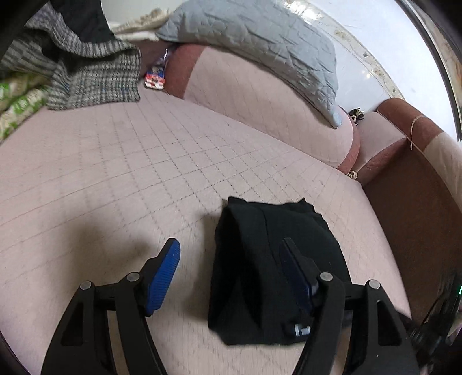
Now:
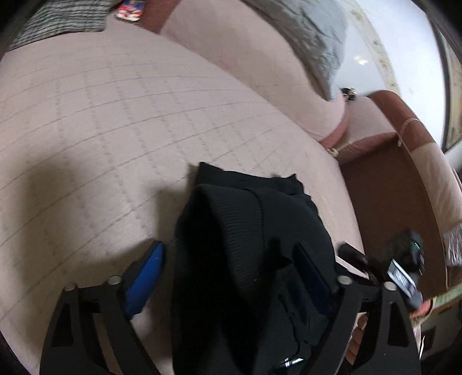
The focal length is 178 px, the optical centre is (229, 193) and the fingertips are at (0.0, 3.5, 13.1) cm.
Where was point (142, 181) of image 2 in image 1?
[193, 209]
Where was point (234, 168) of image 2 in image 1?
[255, 199]
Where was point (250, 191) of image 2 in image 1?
[259, 207]
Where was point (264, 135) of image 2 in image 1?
[279, 172]
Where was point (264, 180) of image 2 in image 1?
[278, 205]
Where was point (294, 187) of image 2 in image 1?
[303, 208]
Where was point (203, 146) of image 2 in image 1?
[231, 186]
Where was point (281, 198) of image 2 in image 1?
[284, 212]
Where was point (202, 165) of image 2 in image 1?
[230, 198]
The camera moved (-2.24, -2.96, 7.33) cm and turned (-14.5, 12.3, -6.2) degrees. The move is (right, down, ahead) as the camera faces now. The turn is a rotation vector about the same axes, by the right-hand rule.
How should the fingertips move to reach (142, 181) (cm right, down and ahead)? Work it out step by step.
Same point in image 1: (193, 209)
Lens distortion: too large to triangulate
Depth: about 12.3 cm
Right of the camera: about -6.6 cm
Down from the camera: about -0.9 cm
From the fingertips = (right, down, depth) - fingertips = (-6.6, -0.9, 12.3) - (0.0, 3.5, 13.1) = (-6.6, -4.4, -0.8) cm
Between the fingers? no
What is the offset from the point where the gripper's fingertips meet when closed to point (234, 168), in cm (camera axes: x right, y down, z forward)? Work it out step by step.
Same point in image 1: (255, 199)
Lens distortion: small
Without the rotation = (255, 199) rotated by (14.5, -12.3, 6.2) degrees = (218, 154)
Disparity in x = 218 - 234 = -16 px
Pixels from centre = 218 - 229 = -11 px
Depth = (focal length * move right - pixels from centre * move ahead) / disparity = (178 * (-2.24) - (-11) * 7.33) / (-16) = (-398.72 - (-80.63)) / (-16) = -318.09 / (-16) = 19.9 cm
Right of the camera = (x - centre x) * depth / focal length = (234 - 229) * 19.9 / 178 = 0.6 cm
Down from the camera = (y - centre y) * depth / focal length = (168 - 193) * 19.9 / 178 = -2.8 cm
From the fingertips = (right, down, depth) - fingertips = (0.6, -2.8, 19.9) - (0.0, 3.5, 13.1) = (0.6, -6.3, 6.8) cm
Between the fingers? no
